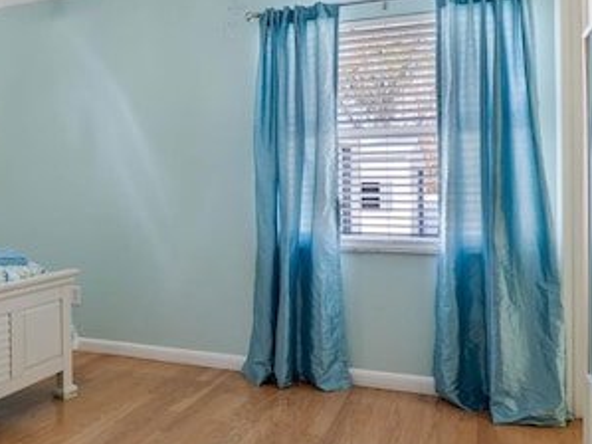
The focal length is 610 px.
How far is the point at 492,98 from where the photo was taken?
125 inches

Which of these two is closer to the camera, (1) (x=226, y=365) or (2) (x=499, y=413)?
(2) (x=499, y=413)

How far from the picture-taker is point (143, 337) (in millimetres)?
3979

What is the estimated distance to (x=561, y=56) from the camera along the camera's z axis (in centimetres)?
315

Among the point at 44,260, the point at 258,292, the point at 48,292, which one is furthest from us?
the point at 44,260

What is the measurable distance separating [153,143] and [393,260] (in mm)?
1654

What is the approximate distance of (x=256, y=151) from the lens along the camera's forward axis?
3.53 m

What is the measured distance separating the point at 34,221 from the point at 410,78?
8.95 feet

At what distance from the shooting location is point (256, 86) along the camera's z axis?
3624 millimetres

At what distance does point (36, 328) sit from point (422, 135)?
7.45 feet

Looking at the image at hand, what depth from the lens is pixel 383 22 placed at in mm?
3478

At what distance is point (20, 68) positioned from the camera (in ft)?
13.6

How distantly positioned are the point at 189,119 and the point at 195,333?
136cm

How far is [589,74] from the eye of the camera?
8.62ft

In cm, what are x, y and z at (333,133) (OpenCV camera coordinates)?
(19, -49, 344)

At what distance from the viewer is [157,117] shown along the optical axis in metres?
3.87

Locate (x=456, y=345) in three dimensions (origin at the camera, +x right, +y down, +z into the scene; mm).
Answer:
(780, 617, 3318)

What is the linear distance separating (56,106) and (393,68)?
228 cm

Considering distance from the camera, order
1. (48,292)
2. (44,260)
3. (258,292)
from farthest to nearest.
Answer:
(44,260) > (258,292) > (48,292)

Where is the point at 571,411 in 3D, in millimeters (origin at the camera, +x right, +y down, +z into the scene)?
(1254, 876, 3183)

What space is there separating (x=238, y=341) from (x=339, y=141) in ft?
4.44

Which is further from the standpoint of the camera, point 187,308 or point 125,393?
point 187,308
